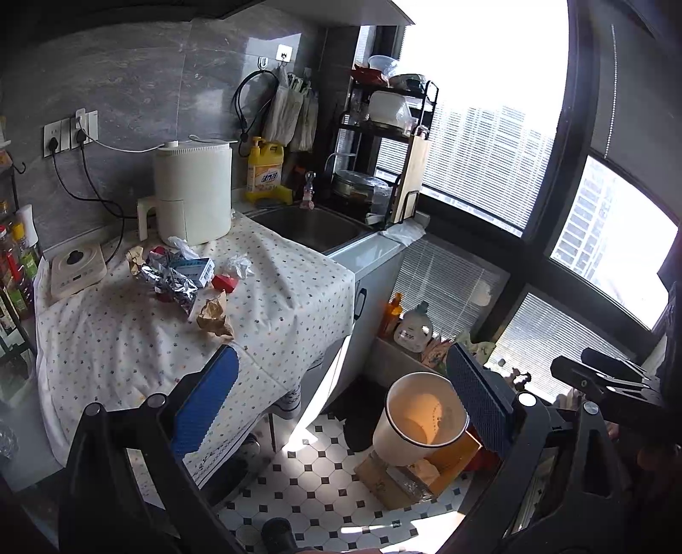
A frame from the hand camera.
**Question:** Between the small blue-white box at (x=196, y=269) and the dish rack at (x=383, y=149), which is at greater depth?
**Answer:** the dish rack

**Question:** Distance of the red scrap at (x=224, y=282) from the lens? In inches, please.
**Answer:** 18.6 inches

**Question:** How far away does the brown paper wad at (x=214, y=318) sit from the point where this was shot? In inches, please.
**Answer:** 15.3 inches

**Question:** Give an estimate of the distance between the dish rack at (x=383, y=149) and the brown paper wad at (x=214, y=318). In inches, please.
**Answer:** 38.3 inches

